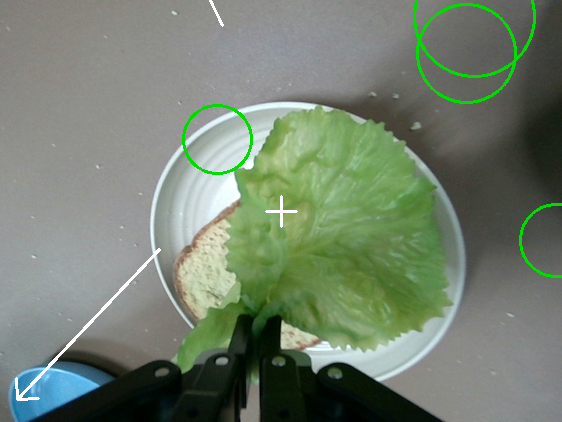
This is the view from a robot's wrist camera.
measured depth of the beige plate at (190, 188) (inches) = 8.9
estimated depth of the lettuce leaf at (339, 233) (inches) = 6.4
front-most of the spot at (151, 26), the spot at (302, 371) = spot at (302, 371)
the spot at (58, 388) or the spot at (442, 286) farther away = spot at (58, 388)
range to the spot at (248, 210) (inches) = 6.6
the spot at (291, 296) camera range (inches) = 6.1
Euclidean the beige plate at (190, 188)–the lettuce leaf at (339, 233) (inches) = 4.4
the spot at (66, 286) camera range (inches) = 12.8
